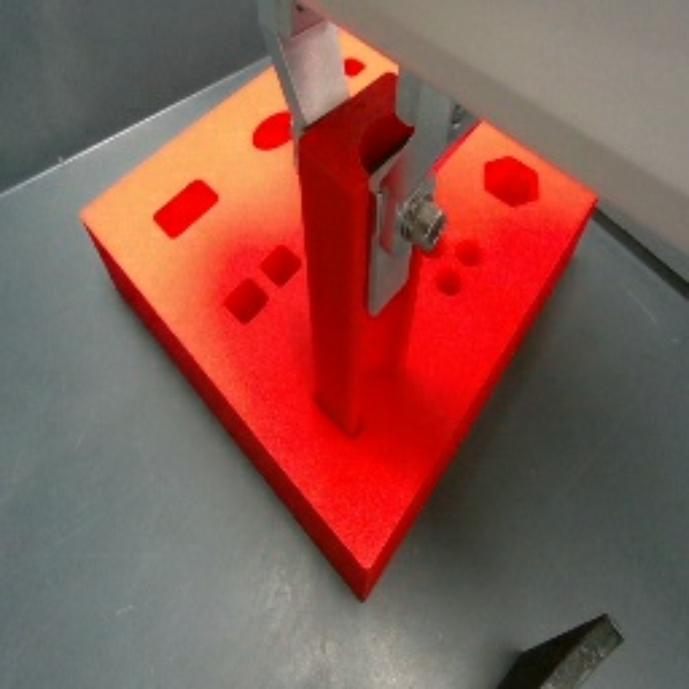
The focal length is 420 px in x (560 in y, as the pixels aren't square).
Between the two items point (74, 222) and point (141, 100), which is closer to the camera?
point (74, 222)

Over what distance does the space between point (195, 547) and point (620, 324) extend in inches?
10.79

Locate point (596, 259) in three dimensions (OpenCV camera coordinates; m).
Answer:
(0.181, -0.044, 0.290)

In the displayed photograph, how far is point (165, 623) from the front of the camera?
0.651ft

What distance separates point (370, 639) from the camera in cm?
19.3

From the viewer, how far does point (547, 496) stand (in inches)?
8.67

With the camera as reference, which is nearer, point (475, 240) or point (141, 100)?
point (475, 240)

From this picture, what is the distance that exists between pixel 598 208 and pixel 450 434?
8.22 inches

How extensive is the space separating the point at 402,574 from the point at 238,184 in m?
0.19

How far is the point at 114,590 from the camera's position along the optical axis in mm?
205

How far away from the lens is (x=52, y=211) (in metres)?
0.33

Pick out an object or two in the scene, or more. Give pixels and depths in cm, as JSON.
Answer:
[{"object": "board", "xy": [200, 313], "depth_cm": 21.6}, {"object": "fixture", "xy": [569, 658], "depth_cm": 13.3}]

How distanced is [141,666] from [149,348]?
136 mm

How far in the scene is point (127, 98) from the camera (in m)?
0.36

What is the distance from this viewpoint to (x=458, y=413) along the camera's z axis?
188mm

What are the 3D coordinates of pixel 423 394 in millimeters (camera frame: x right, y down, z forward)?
(40, 17, 192)

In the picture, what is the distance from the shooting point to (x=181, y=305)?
0.22 m

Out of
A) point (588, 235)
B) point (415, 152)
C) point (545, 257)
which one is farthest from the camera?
point (588, 235)
